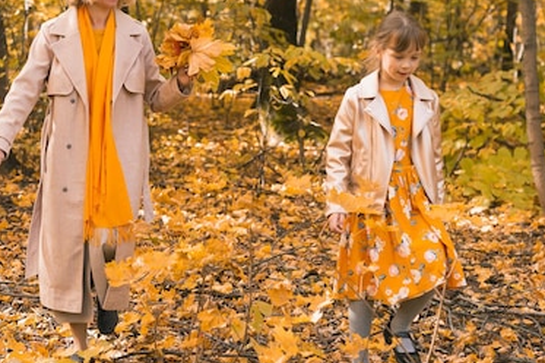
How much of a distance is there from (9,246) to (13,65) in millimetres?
2838

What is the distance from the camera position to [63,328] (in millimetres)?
4775

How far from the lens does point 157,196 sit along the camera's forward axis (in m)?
3.69

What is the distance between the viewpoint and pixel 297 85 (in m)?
11.0

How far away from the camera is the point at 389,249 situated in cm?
379

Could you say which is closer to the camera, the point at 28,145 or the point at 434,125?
the point at 434,125

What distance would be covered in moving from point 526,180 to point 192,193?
113 inches

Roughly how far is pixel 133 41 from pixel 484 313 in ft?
8.08

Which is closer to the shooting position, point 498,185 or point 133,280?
point 133,280

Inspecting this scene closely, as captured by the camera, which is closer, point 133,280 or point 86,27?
point 133,280

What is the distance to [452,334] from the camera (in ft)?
15.1

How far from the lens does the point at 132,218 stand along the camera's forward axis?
3784 millimetres

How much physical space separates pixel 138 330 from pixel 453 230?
3140 millimetres

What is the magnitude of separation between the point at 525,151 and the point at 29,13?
4868 millimetres

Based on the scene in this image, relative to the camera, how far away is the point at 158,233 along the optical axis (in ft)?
20.9

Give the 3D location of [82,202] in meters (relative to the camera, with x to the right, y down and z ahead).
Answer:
(-0.79, 0.09, 3.73)

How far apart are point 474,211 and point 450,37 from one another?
163 inches

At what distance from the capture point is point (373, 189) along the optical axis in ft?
11.0

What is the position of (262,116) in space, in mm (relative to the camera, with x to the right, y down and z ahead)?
(-106, -669, 9204)

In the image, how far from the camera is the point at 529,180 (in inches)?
301

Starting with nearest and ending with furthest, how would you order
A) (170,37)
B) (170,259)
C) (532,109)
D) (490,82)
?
1. (170,259)
2. (170,37)
3. (532,109)
4. (490,82)

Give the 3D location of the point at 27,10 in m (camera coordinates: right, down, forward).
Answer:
(-2.34, -1.62, 8.40)

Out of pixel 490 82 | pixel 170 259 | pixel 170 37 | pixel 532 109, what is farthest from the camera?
pixel 490 82
